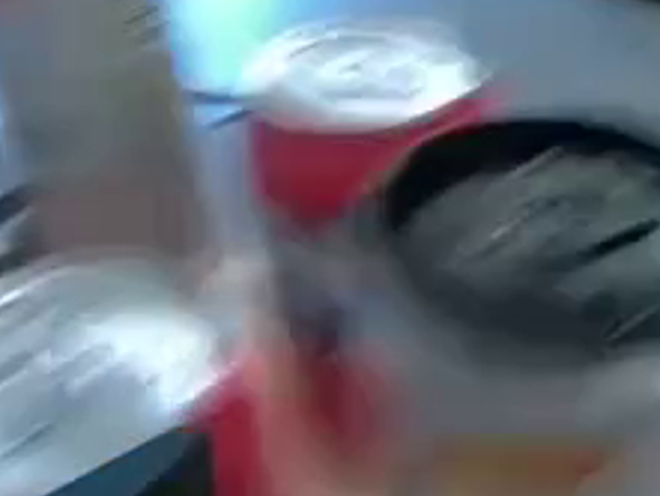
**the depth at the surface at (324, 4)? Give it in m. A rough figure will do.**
Depth: 2.85 meters.

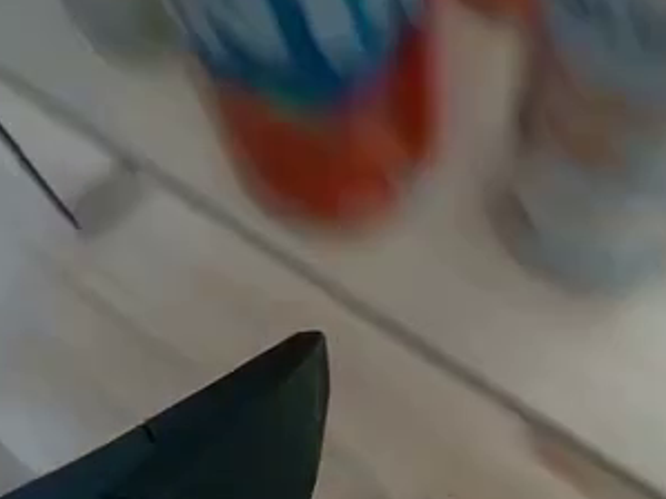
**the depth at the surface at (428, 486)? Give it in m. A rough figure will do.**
Depth: 0.32 meters.

